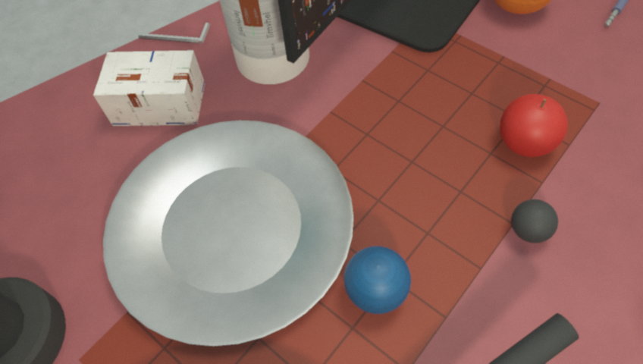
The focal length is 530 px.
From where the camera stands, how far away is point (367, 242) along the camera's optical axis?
0.497 m

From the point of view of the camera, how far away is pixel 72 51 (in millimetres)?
1618

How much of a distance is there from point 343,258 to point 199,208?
0.155 meters

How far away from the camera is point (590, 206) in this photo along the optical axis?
0.504 metres

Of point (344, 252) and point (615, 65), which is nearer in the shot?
point (344, 252)

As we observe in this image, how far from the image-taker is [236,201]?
1.717 ft

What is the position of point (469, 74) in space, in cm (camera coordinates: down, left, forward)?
(-12.2, -16.9, 59.9)

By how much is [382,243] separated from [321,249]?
0.195 feet

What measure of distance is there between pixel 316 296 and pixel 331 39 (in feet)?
1.084

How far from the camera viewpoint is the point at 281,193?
0.525 metres

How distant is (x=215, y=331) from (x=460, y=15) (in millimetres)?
459

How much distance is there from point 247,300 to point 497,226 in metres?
0.242

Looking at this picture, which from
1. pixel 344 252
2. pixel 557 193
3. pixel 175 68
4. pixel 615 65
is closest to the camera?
pixel 344 252

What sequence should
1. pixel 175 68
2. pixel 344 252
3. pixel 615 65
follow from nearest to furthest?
pixel 344 252, pixel 175 68, pixel 615 65

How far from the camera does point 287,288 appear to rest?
46.6 centimetres

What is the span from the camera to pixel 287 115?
1.910 ft

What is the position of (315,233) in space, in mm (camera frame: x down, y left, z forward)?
(49, 6, 494)

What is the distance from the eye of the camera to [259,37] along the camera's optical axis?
1.795 ft

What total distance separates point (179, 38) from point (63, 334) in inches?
14.42

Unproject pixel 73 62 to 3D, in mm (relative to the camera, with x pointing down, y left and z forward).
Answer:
(-361, 751, 1592)

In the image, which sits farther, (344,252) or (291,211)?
(291,211)

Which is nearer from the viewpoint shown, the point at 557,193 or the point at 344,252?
the point at 344,252

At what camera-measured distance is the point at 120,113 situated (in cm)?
56.7
